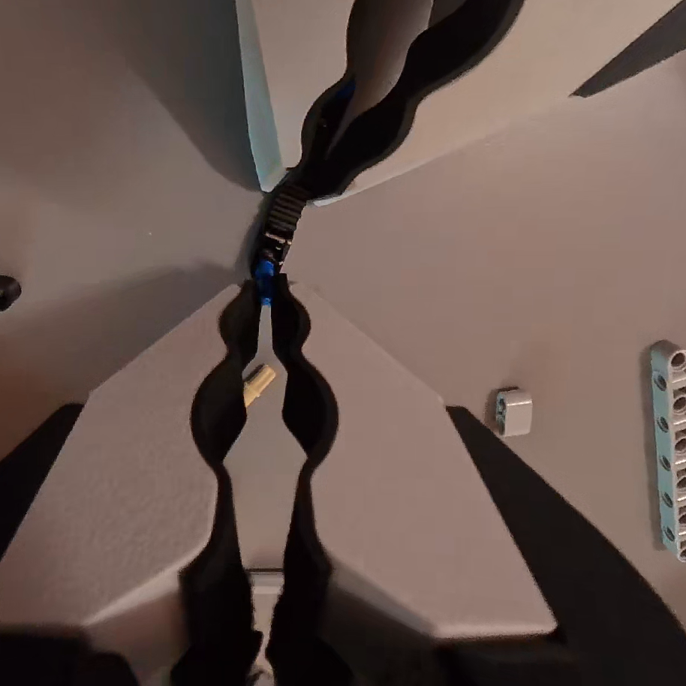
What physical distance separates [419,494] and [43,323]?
4.78 inches

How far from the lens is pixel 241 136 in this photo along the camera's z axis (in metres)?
0.150

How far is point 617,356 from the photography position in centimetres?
20.2

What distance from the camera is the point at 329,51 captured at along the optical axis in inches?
4.10

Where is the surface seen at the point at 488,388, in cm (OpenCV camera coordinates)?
(4.3, 1.4, 19.7)

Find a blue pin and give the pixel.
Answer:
(264, 273)

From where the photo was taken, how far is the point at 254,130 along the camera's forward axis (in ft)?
0.426

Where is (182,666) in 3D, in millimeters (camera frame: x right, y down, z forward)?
(-55, 108, 196)

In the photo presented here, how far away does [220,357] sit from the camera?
10.2 cm

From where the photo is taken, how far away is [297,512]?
0.256ft

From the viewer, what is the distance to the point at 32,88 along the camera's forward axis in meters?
0.134

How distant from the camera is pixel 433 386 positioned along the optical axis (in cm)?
19.2

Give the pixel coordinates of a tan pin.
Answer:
[257,380]
